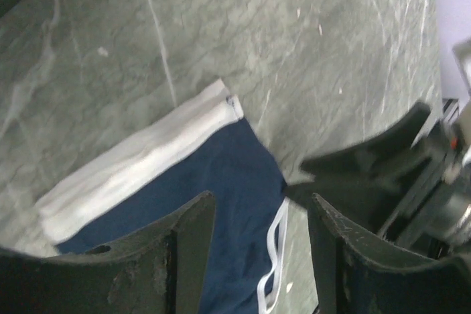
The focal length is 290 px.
<question>Distance from the jaw tips to the cloth at (196, 153) along the approach axis?</question>
<answer>0.050m</answer>
<question>I need to line up with the cloth at (196, 153). How far sideways?</question>
<answer>0.047m left</answer>
